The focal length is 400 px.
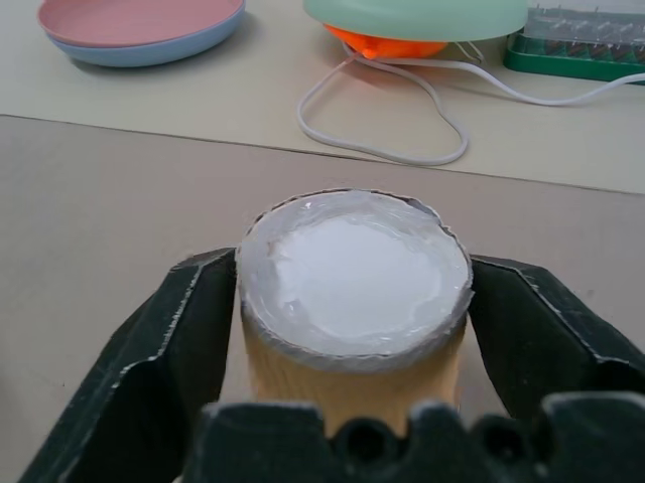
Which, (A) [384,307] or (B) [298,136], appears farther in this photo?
(B) [298,136]

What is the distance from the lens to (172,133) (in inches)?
11.76

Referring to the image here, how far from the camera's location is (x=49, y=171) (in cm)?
27.1

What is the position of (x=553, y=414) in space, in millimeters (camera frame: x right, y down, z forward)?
(32, 23, 52)

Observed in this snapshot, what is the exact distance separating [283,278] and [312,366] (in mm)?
22

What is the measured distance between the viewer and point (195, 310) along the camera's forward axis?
0.230 ft

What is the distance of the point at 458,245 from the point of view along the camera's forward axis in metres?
0.095

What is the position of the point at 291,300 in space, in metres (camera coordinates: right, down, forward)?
(-0.005, 0.013, 0.085)

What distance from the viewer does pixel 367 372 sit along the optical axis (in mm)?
75

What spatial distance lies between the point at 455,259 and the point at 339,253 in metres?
0.027

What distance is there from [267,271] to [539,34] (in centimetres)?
37.5

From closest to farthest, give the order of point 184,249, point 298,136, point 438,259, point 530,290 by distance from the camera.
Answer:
1. point 530,290
2. point 438,259
3. point 184,249
4. point 298,136

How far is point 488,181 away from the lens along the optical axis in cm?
24.5

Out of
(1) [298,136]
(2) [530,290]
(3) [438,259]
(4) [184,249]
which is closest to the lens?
(2) [530,290]

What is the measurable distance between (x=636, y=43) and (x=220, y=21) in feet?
1.194

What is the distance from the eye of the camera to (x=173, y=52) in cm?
35.4

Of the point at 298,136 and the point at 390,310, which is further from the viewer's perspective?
the point at 298,136

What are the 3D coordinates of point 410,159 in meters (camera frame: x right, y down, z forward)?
(0.061, -0.053, 0.259)

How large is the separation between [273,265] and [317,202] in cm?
2.4

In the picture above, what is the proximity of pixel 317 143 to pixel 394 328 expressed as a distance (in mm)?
220

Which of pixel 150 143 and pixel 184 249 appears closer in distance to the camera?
pixel 184 249

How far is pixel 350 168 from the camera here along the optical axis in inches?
10.16

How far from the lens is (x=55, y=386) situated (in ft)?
0.521
